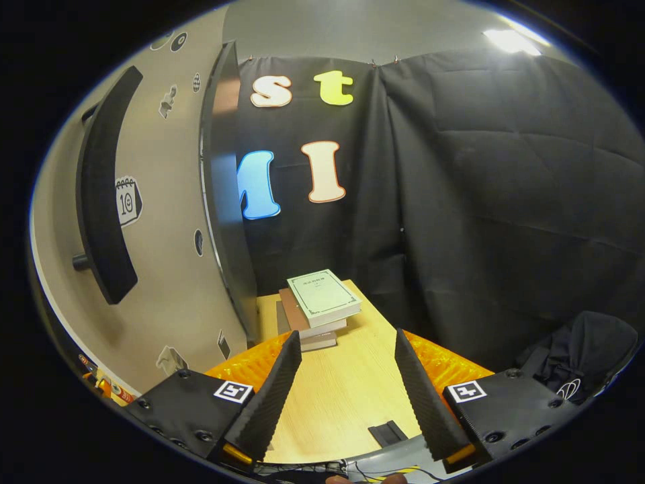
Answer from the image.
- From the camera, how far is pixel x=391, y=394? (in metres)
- 0.350m.
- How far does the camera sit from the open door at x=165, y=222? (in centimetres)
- 17.1cm.
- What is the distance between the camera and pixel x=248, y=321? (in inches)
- 16.1in.
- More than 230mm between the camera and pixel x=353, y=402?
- Yep.
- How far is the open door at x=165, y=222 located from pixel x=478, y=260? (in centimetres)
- 84.1cm.
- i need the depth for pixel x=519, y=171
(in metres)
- 0.426m.
